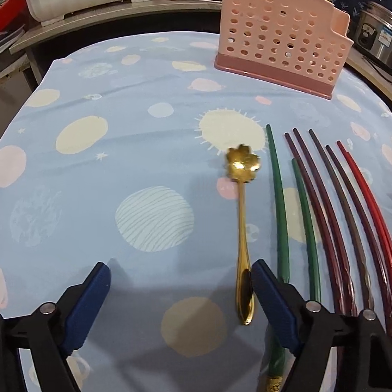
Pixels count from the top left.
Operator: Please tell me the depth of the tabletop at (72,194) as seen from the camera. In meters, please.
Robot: 0.140 metres
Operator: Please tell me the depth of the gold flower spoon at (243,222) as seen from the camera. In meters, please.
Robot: 0.139 metres
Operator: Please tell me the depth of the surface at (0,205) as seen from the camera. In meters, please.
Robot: 0.126 metres
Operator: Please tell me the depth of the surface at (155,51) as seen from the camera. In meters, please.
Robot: 0.297 metres
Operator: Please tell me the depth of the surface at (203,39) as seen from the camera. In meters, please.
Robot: 0.350 metres
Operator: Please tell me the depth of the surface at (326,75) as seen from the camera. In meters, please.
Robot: 0.236 metres
